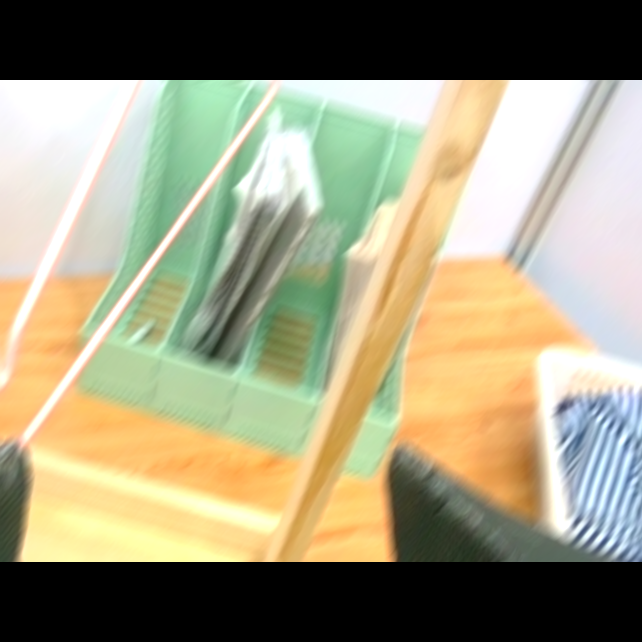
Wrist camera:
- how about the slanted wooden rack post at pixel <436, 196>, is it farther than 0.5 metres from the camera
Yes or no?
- No
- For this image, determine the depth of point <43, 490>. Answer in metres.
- 0.653 metres
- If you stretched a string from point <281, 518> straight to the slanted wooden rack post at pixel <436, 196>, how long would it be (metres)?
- 0.249 metres
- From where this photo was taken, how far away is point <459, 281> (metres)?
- 1.177 metres
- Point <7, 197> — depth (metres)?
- 0.848 metres
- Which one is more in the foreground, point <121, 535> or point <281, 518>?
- Point <281, 518>
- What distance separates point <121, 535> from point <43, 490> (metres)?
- 0.082 metres
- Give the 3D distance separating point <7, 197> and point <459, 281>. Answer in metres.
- 0.659 metres
